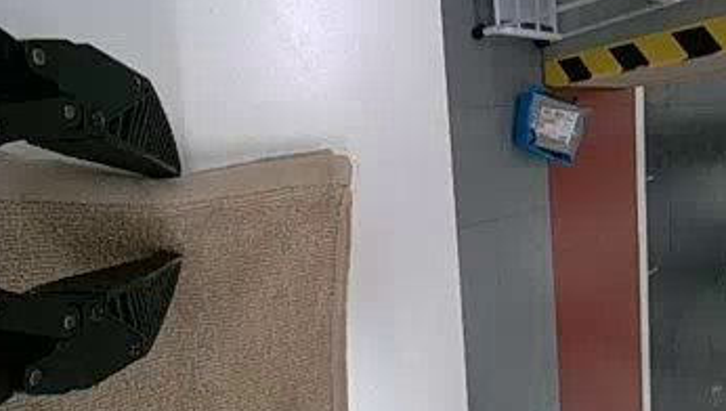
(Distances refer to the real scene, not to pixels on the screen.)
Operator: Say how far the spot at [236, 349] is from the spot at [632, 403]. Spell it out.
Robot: two hundred eighty-nine centimetres
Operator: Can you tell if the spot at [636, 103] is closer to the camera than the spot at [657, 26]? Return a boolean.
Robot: false
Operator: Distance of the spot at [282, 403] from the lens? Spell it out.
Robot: twenty-five centimetres
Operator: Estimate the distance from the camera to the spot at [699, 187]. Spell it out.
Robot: three hundred five centimetres
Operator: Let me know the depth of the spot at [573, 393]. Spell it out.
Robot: two hundred seven centimetres
